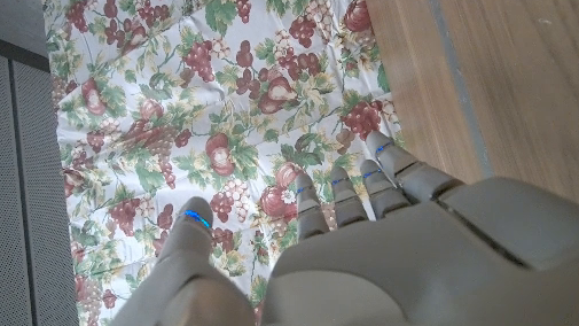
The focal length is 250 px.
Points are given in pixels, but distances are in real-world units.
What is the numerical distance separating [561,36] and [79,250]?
88.5cm

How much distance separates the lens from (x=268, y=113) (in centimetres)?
56.0

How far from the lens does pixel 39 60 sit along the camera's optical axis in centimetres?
131.6

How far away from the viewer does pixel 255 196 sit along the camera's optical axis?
21.98 inches

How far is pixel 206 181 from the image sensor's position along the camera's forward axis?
1.906 feet

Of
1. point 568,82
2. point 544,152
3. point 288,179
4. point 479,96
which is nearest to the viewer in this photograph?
point 568,82

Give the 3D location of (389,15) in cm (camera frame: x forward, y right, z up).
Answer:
(39.8, 15.4, 20.9)

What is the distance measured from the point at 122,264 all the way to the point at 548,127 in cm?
76.1

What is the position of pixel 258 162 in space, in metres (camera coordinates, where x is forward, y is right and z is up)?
(0.534, -0.066, 0.001)

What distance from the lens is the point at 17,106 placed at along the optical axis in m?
1.181

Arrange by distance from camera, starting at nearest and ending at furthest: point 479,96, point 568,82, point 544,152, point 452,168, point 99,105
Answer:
point 568,82
point 544,152
point 479,96
point 452,168
point 99,105

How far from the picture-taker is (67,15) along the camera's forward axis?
2.355 feet

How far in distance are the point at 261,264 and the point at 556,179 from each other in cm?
48.2

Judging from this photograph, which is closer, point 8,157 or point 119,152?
point 119,152

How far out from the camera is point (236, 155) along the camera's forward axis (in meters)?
0.543

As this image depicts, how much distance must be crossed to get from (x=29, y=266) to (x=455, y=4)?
5.268 feet

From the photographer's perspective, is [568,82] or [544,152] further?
[544,152]

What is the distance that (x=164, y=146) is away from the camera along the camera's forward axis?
1.944 ft

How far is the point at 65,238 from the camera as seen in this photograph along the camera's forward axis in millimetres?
1216

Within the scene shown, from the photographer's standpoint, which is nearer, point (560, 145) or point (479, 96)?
point (560, 145)

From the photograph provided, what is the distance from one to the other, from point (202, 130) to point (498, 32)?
535 millimetres

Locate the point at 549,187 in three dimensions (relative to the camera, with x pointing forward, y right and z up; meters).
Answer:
(0.159, 0.160, -0.014)

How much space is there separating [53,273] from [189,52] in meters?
1.207
